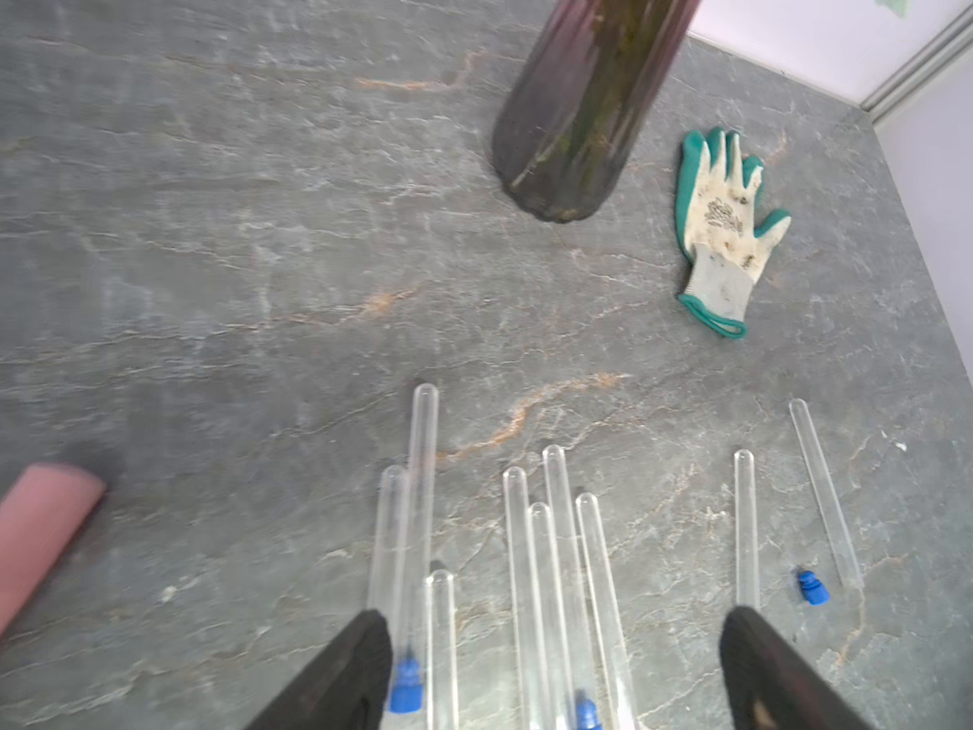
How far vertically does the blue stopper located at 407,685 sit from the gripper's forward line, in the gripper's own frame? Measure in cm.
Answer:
down: 13.4 centimeters
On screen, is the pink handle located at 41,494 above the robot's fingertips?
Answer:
yes
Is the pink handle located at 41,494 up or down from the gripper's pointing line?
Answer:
down
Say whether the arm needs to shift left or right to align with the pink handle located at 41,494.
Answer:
left
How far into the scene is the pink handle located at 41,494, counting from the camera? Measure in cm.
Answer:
approx. 17.9 centimeters
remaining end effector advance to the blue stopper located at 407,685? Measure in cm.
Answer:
approx. 7.0 centimeters
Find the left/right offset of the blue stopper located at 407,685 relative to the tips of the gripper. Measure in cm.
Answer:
left: 6.9 centimeters
